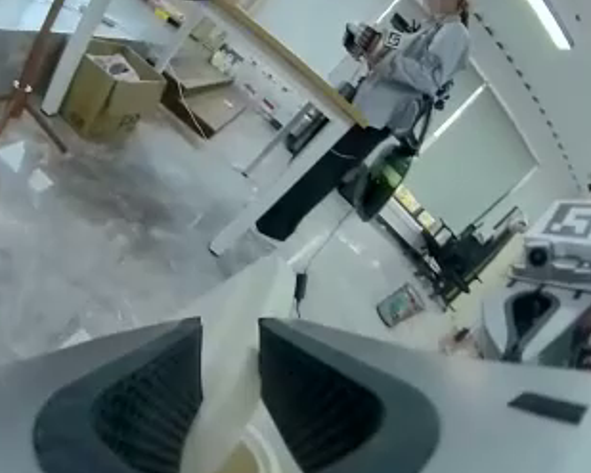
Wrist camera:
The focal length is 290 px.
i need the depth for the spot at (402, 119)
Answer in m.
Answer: 1.19m
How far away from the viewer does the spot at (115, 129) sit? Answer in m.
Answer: 1.10m
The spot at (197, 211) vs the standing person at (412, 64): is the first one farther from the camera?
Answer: yep
